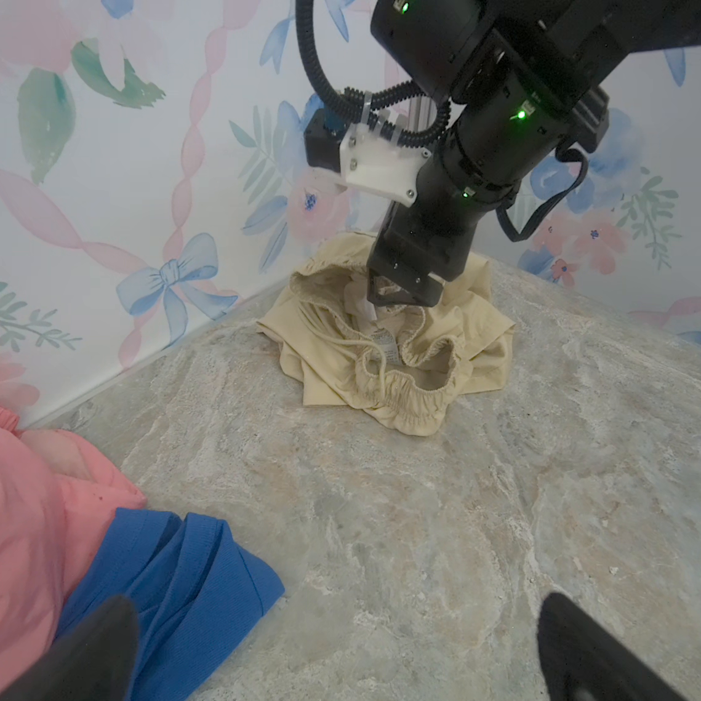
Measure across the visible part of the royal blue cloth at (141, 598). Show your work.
Physical size: about 12.7 cm
Opposite edges: (97, 554), (214, 671)
Size in the image = sqrt((214 - 97)^2 + (671 - 554)^2) = 165 px
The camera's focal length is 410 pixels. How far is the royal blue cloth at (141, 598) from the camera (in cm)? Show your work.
Depth = focal length * physical size / size in the image = 410 * 12.7 / 165 = 31.6 cm
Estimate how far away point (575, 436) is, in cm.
46.0
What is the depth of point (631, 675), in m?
0.068
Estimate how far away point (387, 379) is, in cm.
48.8
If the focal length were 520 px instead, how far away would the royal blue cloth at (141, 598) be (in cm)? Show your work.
Depth = focal length * physical size / size in the image = 520 * 12.7 / 165 = 40.0 cm
